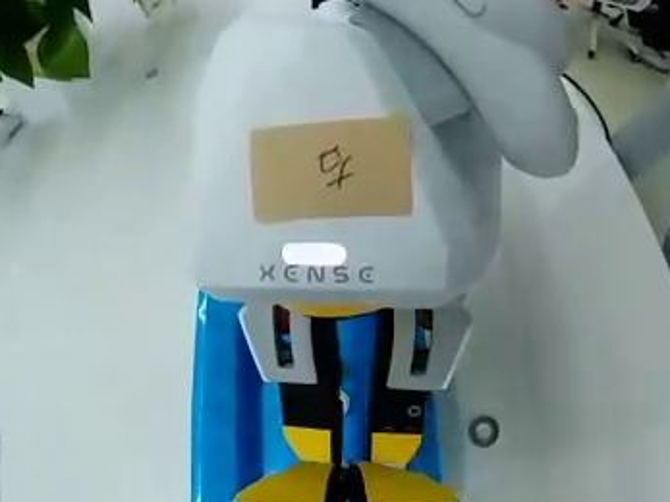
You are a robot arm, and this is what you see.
In this image, the depth of the spot at (x=603, y=78) is roughly one thousand four hundred eighty-one millimetres.
The distance from the camera to the spot at (x=163, y=392) is two hundred forty-five millimetres.
The spot at (x=149, y=99) sits four hundred eleven millimetres from the camera.
The depth gap between the spot at (x=624, y=456) and the farther spot at (x=640, y=72) is one thousand three hundred twenty-three millimetres.
From the spot at (x=603, y=78) to the spot at (x=22, y=327) it is two thousand one hundred thirty-three millimetres.
The distance between the lens and the spot at (x=22, y=327) is two hundred eighty millimetres.
The distance between the lens and the spot at (x=313, y=406) is one hundred fifty-four millimetres.
